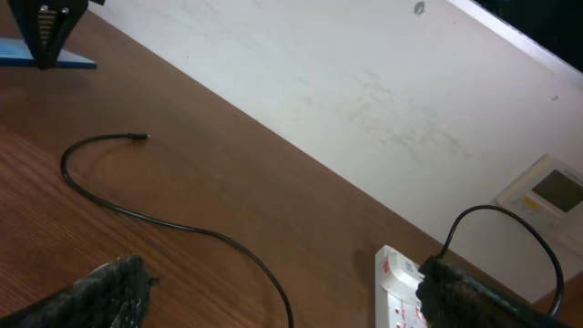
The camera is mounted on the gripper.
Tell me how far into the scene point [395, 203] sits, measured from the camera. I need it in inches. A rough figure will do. 25 inches, roughly.
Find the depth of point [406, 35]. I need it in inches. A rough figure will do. It's 20 inches away.
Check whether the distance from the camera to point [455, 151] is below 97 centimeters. yep
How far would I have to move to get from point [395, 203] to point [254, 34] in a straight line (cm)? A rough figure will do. About 45 centimeters, straight-line.
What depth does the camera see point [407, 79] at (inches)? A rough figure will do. It's about 21 inches away.
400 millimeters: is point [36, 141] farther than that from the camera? nope
